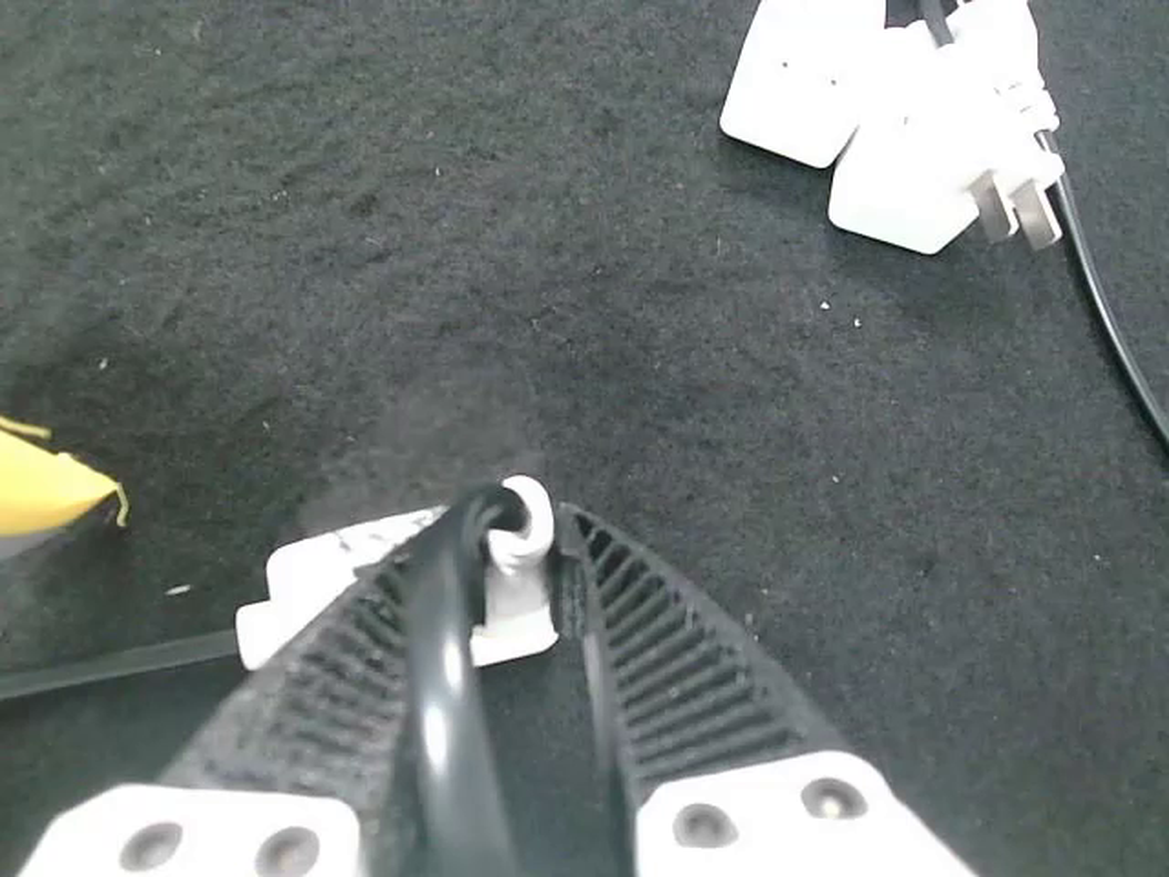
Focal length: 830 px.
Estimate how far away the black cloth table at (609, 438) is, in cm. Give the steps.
True span ≈ 24.2 cm
Opposite edges: (53, 438), (1149, 438)
Span in the image = 1149 − 53 = 1096 px
Distance from the camera = focal length × true span / span in the image = 830 × 24.2 / 1096 = 18.3 cm
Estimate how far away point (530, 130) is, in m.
0.199
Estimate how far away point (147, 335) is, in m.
0.175
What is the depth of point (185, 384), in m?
0.173
